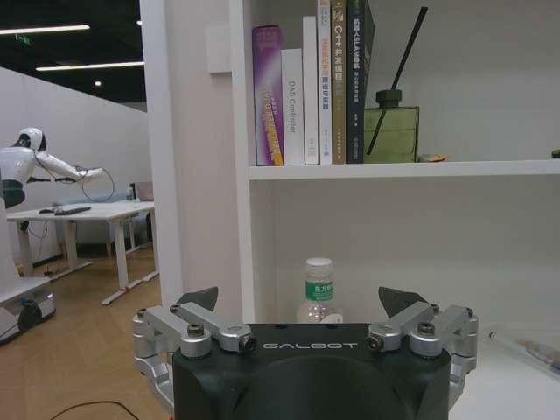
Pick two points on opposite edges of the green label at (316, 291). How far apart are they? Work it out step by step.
True size ≈ 3.8 cm
Endpoints: (306, 291), (332, 291)
Size in the image = 332 - 306 = 26 px
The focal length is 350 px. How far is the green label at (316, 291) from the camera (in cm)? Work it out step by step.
Distance = focal length * true size / size in the image = 350 * 3.8 / 26 = 51.2 cm
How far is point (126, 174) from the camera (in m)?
5.219
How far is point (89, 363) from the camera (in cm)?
195.8
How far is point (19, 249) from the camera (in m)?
3.393
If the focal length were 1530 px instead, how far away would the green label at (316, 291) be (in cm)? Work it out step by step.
Distance = focal length * true size / size in the image = 1530 * 3.8 / 26 = 223.6 cm
